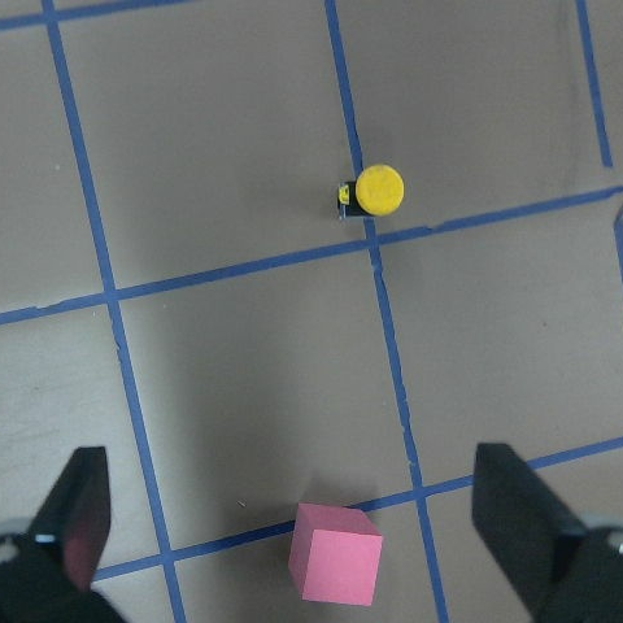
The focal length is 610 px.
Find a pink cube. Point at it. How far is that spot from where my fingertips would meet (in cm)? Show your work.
Where the fingertips would meet: pixel (289, 456), depth ≈ 15.9 cm
Pink cube: pixel (335, 548), depth ≈ 49.0 cm
Forward = object depth - fingertip depth = 49.0 - 15.9 = 33.1 cm
Right of the fingertips ≈ 6.1 cm
Down from the fingertips ≈ 15.4 cm
Distance = √(forward² + right² + down²) = √(33.1² + 6.1² + 15.4²) = 37.0 cm
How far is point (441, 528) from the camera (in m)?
0.564
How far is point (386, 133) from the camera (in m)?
0.545
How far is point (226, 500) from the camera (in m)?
0.539
